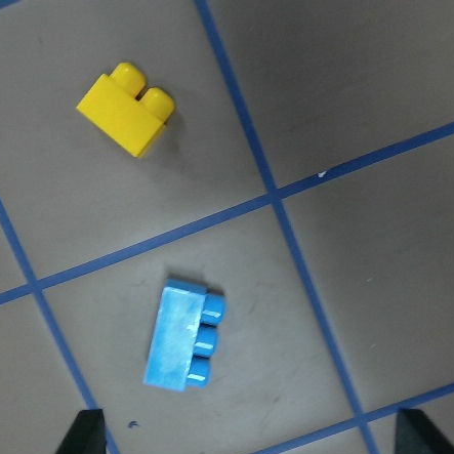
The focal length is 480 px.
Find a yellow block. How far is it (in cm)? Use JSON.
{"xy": [132, 122], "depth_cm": 39.3}
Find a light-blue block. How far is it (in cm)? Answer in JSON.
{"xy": [184, 340], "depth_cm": 42.4}
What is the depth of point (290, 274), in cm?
44.6
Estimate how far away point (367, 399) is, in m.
0.465
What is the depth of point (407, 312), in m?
0.452
